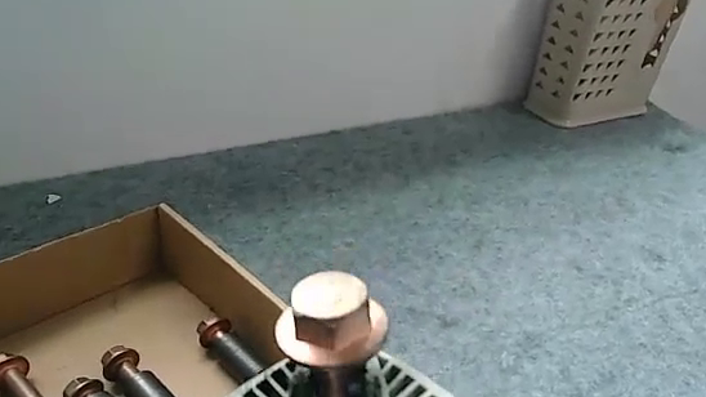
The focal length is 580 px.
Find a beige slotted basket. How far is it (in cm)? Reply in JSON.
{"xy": [601, 45], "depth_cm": 56.0}
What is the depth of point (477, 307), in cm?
38.6
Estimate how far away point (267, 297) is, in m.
0.305
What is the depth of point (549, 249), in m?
0.446
